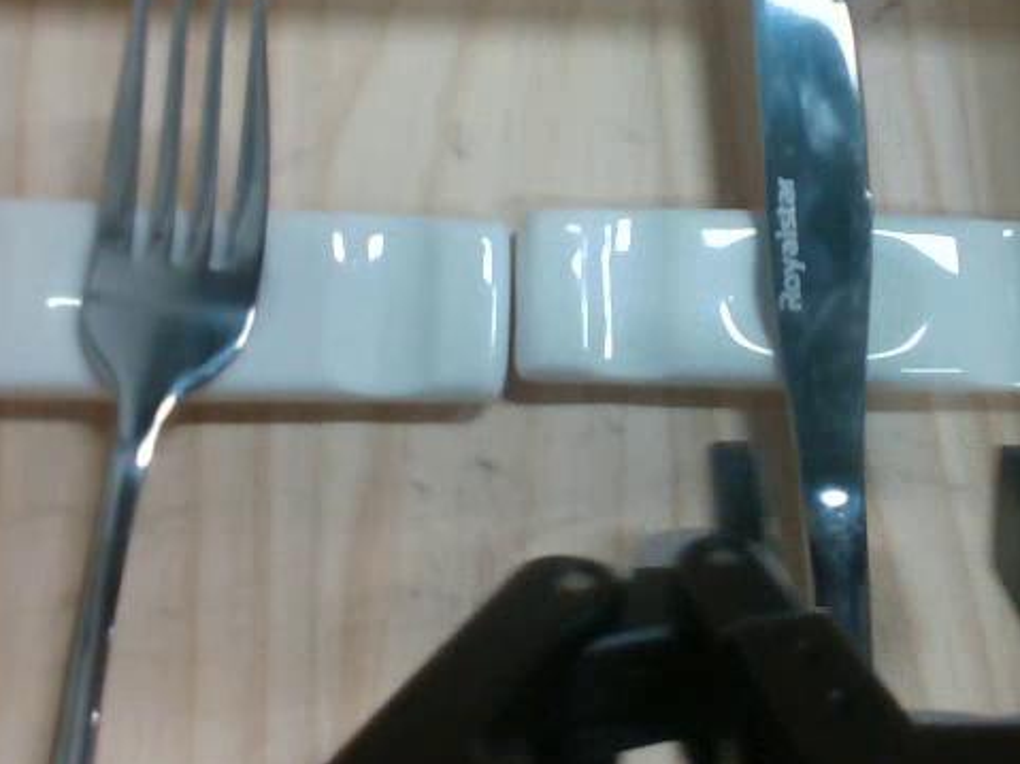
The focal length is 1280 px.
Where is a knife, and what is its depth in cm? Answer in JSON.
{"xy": [801, 152], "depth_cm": 24.7}
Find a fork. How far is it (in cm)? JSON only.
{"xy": [171, 226], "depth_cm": 22.3}
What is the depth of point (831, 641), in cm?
11.0
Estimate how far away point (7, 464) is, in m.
0.22
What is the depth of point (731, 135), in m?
0.26
